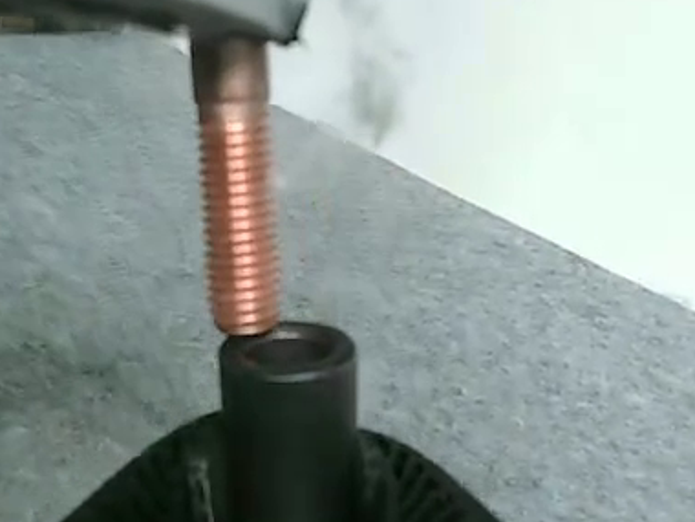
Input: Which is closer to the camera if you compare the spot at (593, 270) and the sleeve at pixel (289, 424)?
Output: sleeve at pixel (289, 424)
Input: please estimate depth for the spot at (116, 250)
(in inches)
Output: 15.5
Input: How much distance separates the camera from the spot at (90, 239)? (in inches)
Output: 15.7
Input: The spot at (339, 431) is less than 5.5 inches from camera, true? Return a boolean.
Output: True
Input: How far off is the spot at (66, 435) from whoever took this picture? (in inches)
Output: 10.8
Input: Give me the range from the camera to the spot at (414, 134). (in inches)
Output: 22.1
